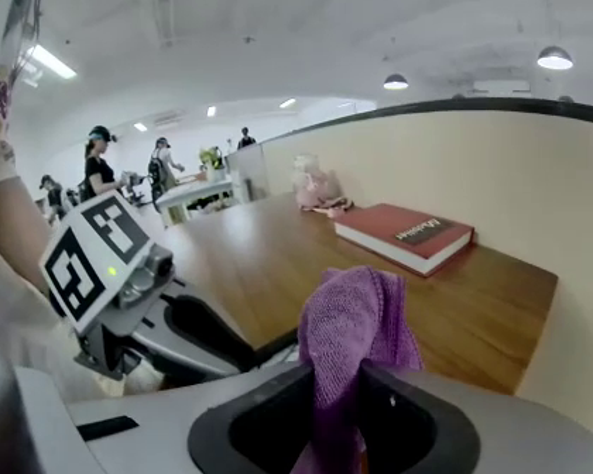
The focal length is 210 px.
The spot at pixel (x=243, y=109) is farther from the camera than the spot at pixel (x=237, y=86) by 2.2 feet.
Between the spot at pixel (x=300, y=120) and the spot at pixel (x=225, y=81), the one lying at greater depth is the spot at pixel (x=300, y=120).
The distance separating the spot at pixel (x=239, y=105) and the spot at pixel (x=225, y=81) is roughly 2.5 feet.
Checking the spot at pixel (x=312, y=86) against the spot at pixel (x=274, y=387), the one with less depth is the spot at pixel (x=274, y=387).
